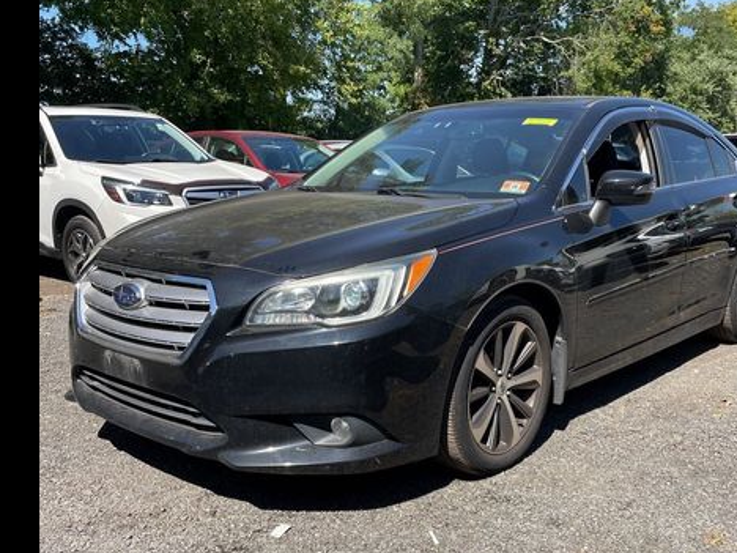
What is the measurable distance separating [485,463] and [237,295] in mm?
1261

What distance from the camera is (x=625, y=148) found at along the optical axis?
13.9ft

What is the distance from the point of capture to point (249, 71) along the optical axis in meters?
18.7

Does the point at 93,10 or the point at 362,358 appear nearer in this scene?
the point at 362,358

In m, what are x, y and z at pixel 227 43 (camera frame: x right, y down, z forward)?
(-3.17, -5.25, 18.05)

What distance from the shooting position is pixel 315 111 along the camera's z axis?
23239 millimetres

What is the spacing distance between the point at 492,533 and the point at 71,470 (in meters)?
1.88

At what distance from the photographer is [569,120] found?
158 inches

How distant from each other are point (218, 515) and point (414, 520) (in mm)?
765

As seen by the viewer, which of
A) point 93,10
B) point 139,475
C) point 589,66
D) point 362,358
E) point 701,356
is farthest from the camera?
point 589,66

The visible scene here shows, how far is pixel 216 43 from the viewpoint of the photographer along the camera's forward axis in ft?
59.8

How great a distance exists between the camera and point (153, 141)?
27.5 feet

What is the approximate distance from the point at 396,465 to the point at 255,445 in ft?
1.72

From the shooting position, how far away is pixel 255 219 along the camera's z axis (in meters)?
3.52

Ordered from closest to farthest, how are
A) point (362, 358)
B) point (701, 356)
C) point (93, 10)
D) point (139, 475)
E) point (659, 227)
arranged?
point (362, 358) < point (139, 475) < point (659, 227) < point (701, 356) < point (93, 10)

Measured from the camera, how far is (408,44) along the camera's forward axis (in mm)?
30895

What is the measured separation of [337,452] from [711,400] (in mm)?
2545

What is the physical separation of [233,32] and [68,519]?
638 inches

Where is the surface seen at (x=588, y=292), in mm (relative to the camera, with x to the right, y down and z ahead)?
(1036, 73, 3601)

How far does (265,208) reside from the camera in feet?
12.4

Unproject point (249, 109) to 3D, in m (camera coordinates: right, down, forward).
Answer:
(-2.84, -4.00, 19.08)

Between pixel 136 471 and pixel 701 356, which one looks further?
pixel 701 356

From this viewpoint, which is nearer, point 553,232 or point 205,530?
point 205,530
